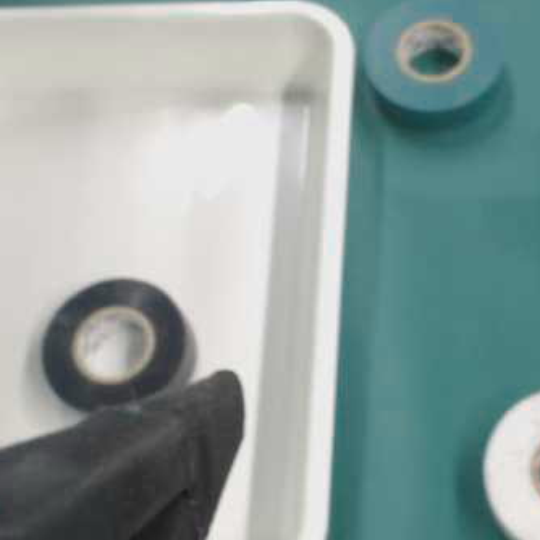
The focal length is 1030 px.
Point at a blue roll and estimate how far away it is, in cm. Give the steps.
Pixel: (421, 28)
Edges: (364, 60), (502, 60)
Apparent span = 502 − 364 = 138 px
Real span ≈ 7.0 cm
Distance from the camera = focal length × real span / apparent span = 1030 × 7.0 / 138 = 52.2 cm
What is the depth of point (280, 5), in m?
0.51
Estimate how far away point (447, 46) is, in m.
0.53
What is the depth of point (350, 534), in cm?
45.9
